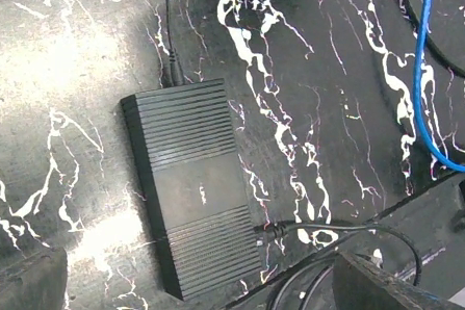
Prompt: Which way is the ribbed black box seen at (178, 118) from the fingertips, left or right, and how far? Report lengths in metres.
Response: left 0.015 m

Prompt: What is the depth gap between the gripper fingertips and the ribbed black box seen at (178, 118), along the approach direction only? Report lengths in metres.
Response: 0.149 m

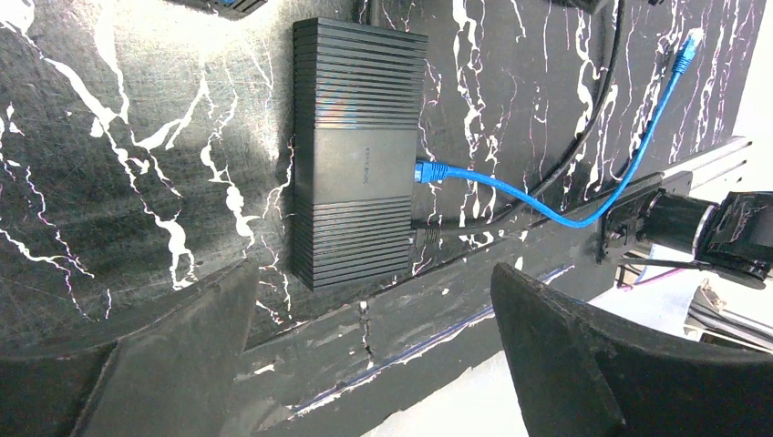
Prompt: Which way is the black power adapter seen at (358, 61) from the fingertips, left or right, and how far? Report lengths in metres.
Response: left 0.008 m

Prompt: What is the depth gap between the gripper fingertips and the black power adapter seen at (358, 61), along the approach direction only? Report lengths in metres.
Response: 0.103 m

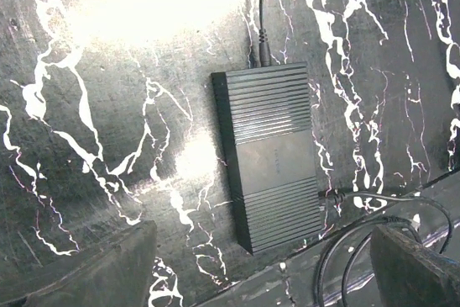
Prompt: Which way is the ribbed black box seen at (260, 93) from the fingertips, left or right, and how far? Report lengths in metres.
Response: left 0.003 m

Prompt: What is the depth gap between the gripper fingertips and the ribbed black box seen at (260, 93), along the approach direction only? Report lengths in metres.
Response: 0.135 m

